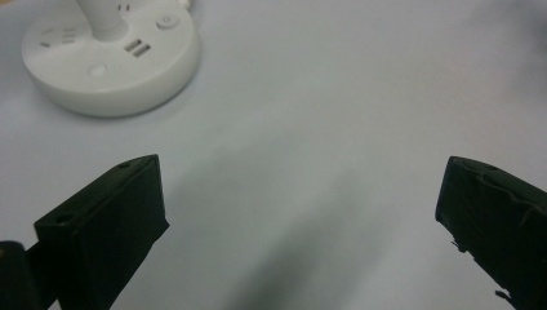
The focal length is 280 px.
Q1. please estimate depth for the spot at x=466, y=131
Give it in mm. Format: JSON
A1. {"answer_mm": 214}

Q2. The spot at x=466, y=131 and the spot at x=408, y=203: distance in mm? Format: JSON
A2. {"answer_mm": 84}

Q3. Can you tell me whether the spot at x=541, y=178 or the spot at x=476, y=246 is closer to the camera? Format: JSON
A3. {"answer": "spot at x=476, y=246"}

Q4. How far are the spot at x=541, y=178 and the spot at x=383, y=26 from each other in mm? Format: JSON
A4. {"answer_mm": 179}

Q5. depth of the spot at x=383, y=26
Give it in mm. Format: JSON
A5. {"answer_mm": 269}

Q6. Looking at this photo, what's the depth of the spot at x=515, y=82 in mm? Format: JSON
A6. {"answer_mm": 243}

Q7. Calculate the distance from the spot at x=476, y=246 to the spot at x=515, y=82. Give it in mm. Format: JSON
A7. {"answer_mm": 247}

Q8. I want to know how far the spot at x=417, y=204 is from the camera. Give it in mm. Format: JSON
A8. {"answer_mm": 182}

